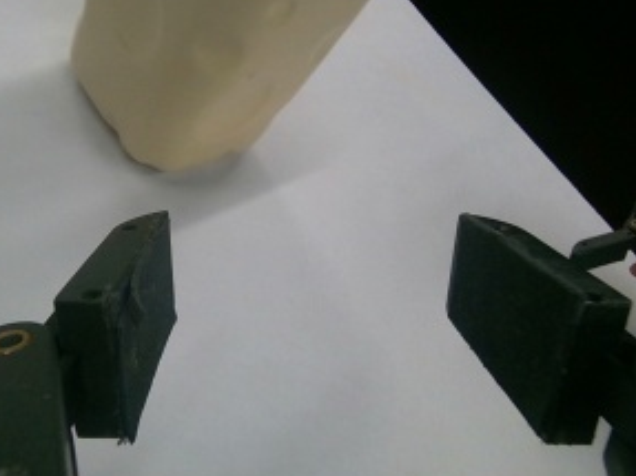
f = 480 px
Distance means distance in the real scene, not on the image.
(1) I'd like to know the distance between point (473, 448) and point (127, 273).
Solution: 23.0cm
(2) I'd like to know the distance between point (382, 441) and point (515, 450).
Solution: 9.4cm
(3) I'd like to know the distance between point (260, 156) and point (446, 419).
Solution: 17.0cm
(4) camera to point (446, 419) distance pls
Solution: 25.1cm
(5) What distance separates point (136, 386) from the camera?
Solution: 7.7cm
